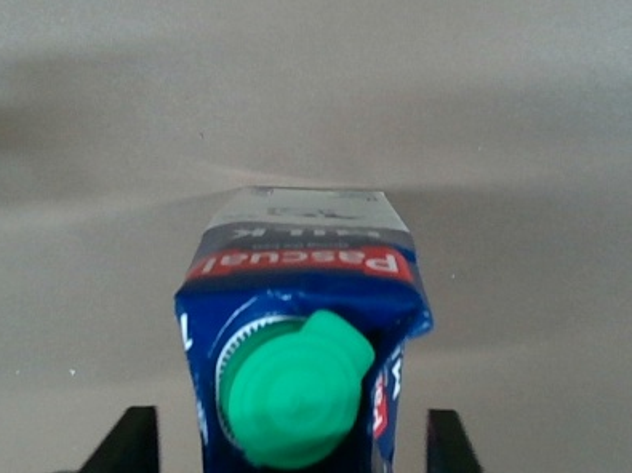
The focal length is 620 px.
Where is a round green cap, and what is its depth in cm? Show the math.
Location: (290, 377)
Endpoints: (243, 449), (347, 323)
Size in pixels = √((347 − 243)² + (449 − 323)²) = 163 px
Actual size ≈ 3.5 cm
Distance = focal length × actual size ÷ size in pixels = 620 × 3.5 ÷ 163 = 13.3 cm
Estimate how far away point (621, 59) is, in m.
0.317
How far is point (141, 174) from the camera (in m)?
0.320
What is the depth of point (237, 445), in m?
0.135
